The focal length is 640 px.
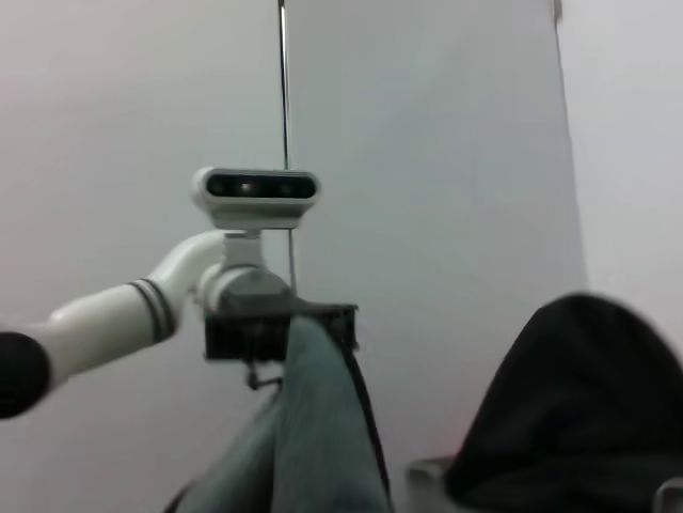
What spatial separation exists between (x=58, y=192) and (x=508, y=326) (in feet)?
1.845

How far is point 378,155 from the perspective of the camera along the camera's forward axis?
0.811 metres

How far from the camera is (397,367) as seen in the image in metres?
0.772

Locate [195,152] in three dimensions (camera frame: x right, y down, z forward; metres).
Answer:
(-0.183, -0.126, 0.774)

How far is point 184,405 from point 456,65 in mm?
544

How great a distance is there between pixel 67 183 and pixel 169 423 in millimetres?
297

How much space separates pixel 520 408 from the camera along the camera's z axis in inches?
21.38

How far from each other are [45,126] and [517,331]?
2.030 feet

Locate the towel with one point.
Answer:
[310,438]

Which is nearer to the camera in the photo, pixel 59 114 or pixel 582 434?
pixel 582 434

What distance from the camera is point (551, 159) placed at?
34.28 inches

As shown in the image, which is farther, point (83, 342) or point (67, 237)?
point (67, 237)

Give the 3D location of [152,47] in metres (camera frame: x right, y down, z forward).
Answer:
(-0.236, -0.253, 0.783)

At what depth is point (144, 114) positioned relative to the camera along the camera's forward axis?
77.1cm

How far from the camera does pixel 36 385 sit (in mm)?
415

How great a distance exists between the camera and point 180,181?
0.766 m

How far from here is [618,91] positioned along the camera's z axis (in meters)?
0.802

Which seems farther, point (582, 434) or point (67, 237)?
point (67, 237)
